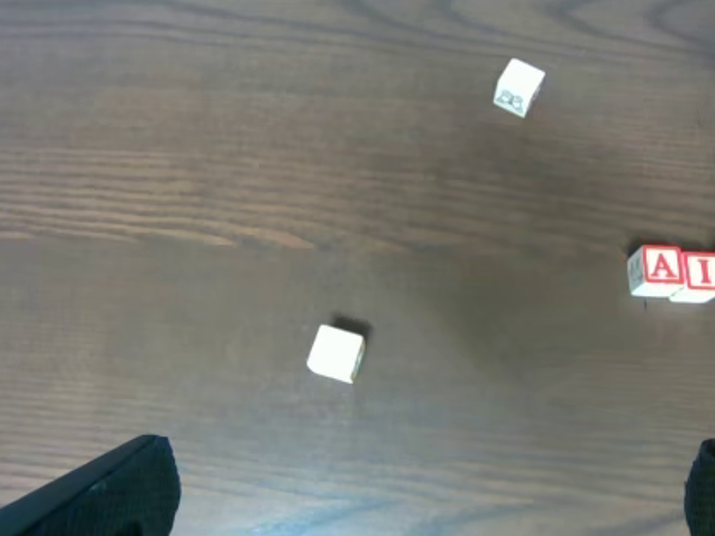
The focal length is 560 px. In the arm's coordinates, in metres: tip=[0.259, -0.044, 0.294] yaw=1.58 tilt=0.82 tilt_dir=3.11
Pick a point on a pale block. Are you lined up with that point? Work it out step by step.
Pale block: at (333, 362)
Going straight down, the gripper lands at: (402, 475)
Gap right in the image ≈ -0.049 m
Gap up in the image ≈ 0.072 m
Image right, in the arm's axes = (cos(yaw), sin(yaw)) = (cos(1.58), sin(1.58)) = (-0.009, 1.000)
Image up, in the arm's axes = (-sin(yaw), cos(yaw)) = (-1.000, -0.009)
Move = gap right × image right + gap up × image up = -0.049 × (-0.009, 1.000) + 0.072 × (-1.000, -0.009) = (-0.072, -0.050) m
Goal = tip + move = (0.259, -0.044) + (-0.072, -0.050) = (0.187, -0.094) m
Distance to move = √((-0.072)² + (-0.050)²) = 0.088 m
Lined up (within 0.02 m)? 0.088 ≥ 0.02, so no
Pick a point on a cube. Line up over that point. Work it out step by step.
Cube: at (520, 79)
Going straight down, the gripper lands at: (402, 475)
Gap right in the image ≈ 0.088 m
Gap up in the image ≈ 0.306 m
Image right, in the arm's axes = (cos(yaw), sin(yaw)) = (cos(1.58), sin(1.58)) = (-0.009, 1.000)
Image up, in the arm's axes = (-sin(yaw), cos(yaw)) = (-1.000, -0.009)
Move = gap right × image right + gap up × image up = 0.088 × (-0.009, 1.000) + 0.306 × (-1.000, -0.009) = (-0.307, 0.085) m
Goal = tip + move = (0.259, -0.044) + (-0.307, 0.085) = (-0.048, 0.041) m
Distance to move = √((-0.307)² + 0.085²) = 0.319 m
Lined up before moving (within 0.02 m)? 0.319 ≥ 0.02, so no
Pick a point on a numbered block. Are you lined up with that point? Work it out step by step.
Numbered block: at (703, 268)
Going straight down, the gripper lands at: (402, 475)
Gap right in the image ≈ 0.215 m
Gap up in the image ≈ 0.144 m
Image right, in the arm's axes = (cos(yaw), sin(yaw)) = (cos(1.58), sin(1.58)) = (-0.009, 1.000)
Image up, in the arm's axes = (-sin(yaw), cos(yaw)) = (-1.000, -0.009)
Move = gap right × image right + gap up × image up = 0.215 × (-0.009, 1.000) + 0.144 × (-1.000, -0.009) = (-0.146, 0.214) m
Goal = tip + move = (0.259, -0.044) + (-0.146, 0.214) = (0.113, 0.170) m
Distance to move = √((-0.146)² + 0.214²) = 0.259 m
Lined up (within 0.02 m)? 0.259 ≥ 0.02, so no
